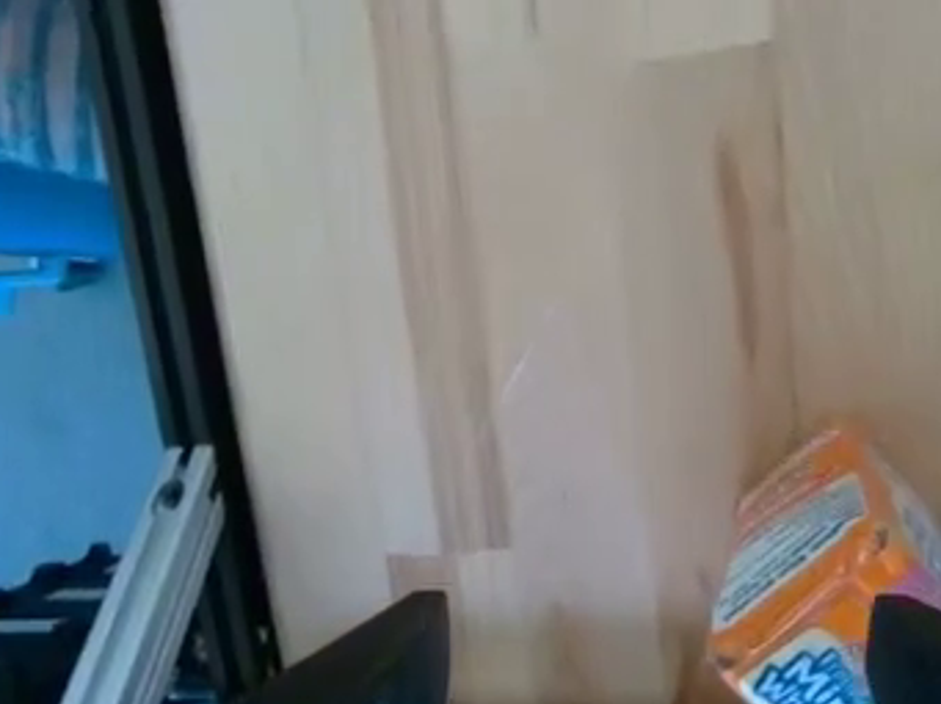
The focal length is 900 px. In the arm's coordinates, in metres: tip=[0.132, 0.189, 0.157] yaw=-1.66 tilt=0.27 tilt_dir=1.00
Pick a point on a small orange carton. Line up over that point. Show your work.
Small orange carton: pixel (823, 639)
Going straight down, the gripper lands at: (754, 415)
Gap right in the picture ~ 0.020 m
Gap up in the picture ~ -0.018 m
Picture right, in the arm's axes = (cos(yaw), sin(yaw)) = (cos(-1.66), sin(-1.66)) = (-0.089, -0.996)
Picture up, in the arm's axes = (-sin(yaw), cos(yaw)) = (0.996, -0.089)
Move = gap right * picture right + gap up * picture up = 0.020 * (-0.089, -0.996) + (-0.018) * (0.996, -0.089) = (-0.020, -0.018) m
Goal = tip + move = (0.132, 0.189) + (-0.020, -0.018) = (0.112, 0.171) m
Distance to move = sqrt((-0.020)**2 + (-0.018)**2) = 0.027 m
Lined up before the move (within 0.02 m)? 0.027 >= 0.02, so no
